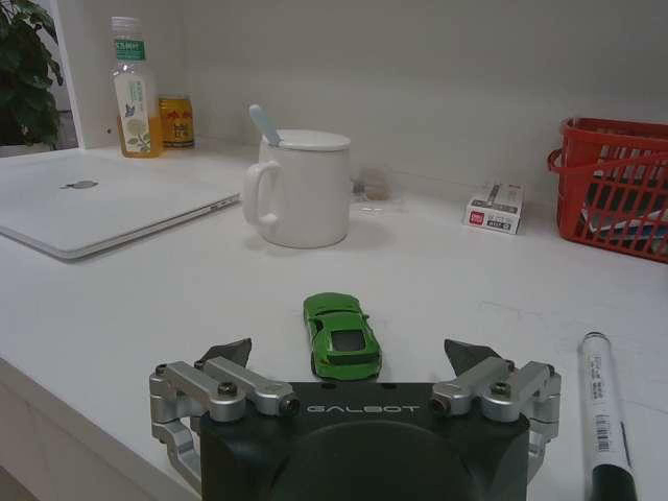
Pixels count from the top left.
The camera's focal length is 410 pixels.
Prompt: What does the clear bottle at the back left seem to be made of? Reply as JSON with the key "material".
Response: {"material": "plastic"}

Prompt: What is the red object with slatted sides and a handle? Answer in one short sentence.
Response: It is a plastic basket.

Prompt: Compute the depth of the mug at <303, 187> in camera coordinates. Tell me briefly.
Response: Depth: 35.6 cm.

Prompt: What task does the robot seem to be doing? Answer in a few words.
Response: Reaching for a toy car

